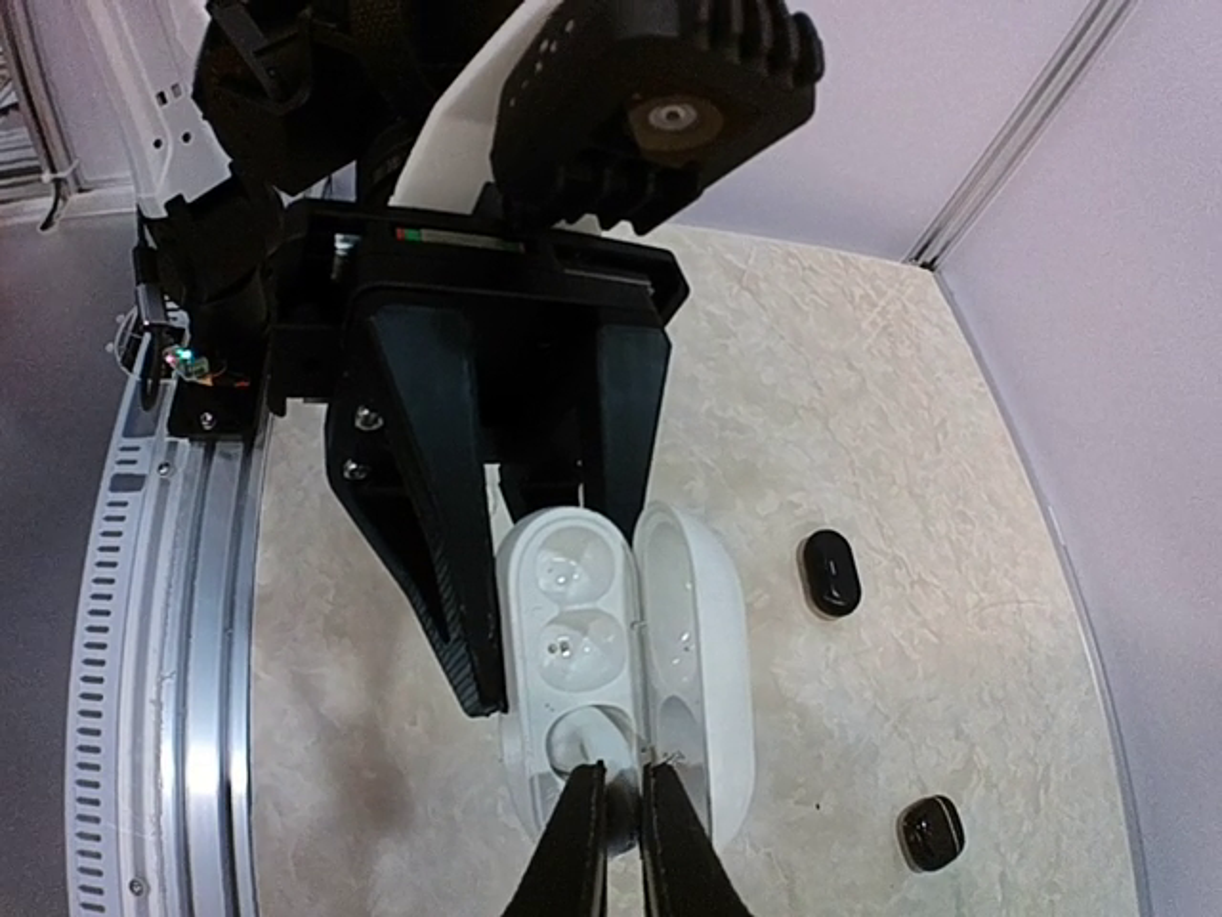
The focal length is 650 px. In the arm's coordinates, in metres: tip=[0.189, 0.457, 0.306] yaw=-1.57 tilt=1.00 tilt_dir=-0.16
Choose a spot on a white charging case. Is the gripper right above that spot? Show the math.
White charging case: at (625, 640)
Where the gripper would land: (618, 792)
Offset right in the image ≈ 0.002 m
Offset up in the image ≈ 0.026 m
Image right, in the arm's axes = (cos(yaw), sin(yaw)) = (cos(-1.57), sin(-1.57)) = (0.001, -1.000)
Image up, in the arm's axes = (-sin(yaw), cos(yaw)) = (1.000, 0.001)
Move = offset right × image right + offset up × image up = 0.002 × (0.001, -1.000) + 0.026 × (1.000, 0.001) = (0.026, -0.002) m
Target = tip + move = (0.189, 0.457) + (0.026, -0.002) = (0.215, 0.455) m
Length of the move = √(0.026² + (-0.002)²) = 0.026 m
Lined up (within 0.02 m)? 0.026 ≥ 0.02, so no
